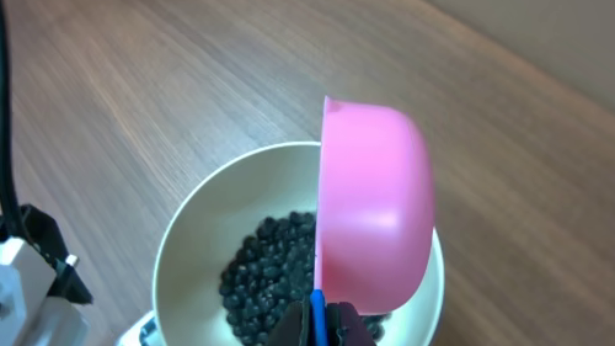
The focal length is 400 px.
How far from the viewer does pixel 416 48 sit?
0.44 metres

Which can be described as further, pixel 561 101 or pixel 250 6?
pixel 250 6

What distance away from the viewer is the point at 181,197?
38.3 cm

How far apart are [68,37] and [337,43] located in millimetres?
350

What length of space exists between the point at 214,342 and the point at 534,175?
0.982 ft

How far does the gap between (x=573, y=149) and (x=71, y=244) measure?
47.1 centimetres

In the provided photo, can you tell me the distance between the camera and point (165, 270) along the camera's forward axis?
24.3cm

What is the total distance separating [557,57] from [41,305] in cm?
46.2

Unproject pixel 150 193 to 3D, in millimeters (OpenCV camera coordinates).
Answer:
(-150, 20, 388)

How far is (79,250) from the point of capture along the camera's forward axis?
14.43 inches

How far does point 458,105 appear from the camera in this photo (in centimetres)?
39.9

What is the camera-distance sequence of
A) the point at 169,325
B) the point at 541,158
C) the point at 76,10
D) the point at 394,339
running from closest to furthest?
the point at 169,325, the point at 394,339, the point at 541,158, the point at 76,10

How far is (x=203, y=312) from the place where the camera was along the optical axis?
0.27m

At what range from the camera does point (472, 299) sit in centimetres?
30.4

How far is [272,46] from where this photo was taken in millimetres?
473

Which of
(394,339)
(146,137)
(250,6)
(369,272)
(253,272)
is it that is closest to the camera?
(369,272)

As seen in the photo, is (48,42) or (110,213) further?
(48,42)

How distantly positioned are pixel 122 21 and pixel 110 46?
4.6 centimetres

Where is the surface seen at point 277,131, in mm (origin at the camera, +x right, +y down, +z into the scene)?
(-30, -43, 409)

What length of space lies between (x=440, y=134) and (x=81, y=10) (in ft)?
1.65

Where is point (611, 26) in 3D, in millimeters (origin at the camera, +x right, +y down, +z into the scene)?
(266, -128, 335)

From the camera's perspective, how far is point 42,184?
41.0 centimetres
